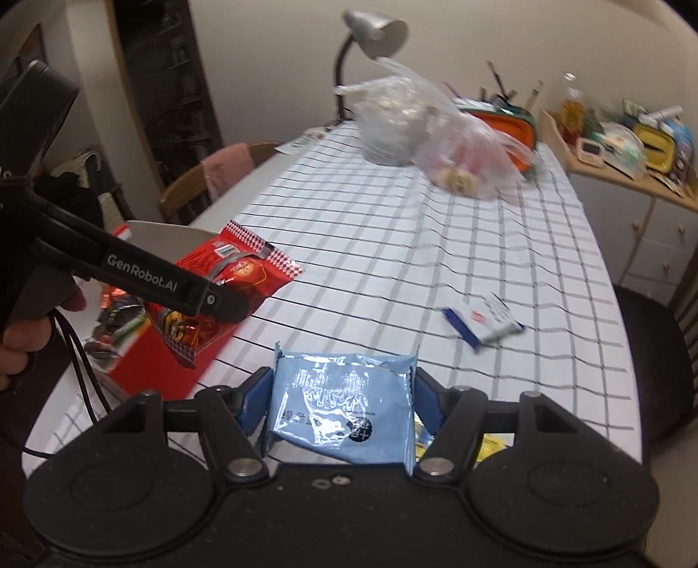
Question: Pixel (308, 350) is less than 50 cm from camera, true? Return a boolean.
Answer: True

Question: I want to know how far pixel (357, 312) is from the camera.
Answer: 39.3 cm, roughly.

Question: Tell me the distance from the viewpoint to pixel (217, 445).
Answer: The depth is 6.2 cm.

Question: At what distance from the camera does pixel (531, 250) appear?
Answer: About 42.7 cm.

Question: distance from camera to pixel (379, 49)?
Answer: Maybe 62.3 cm.

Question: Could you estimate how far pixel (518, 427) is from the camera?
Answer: I'd estimate 7.1 cm.

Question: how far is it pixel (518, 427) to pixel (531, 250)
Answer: Best guess: 44.0 cm.

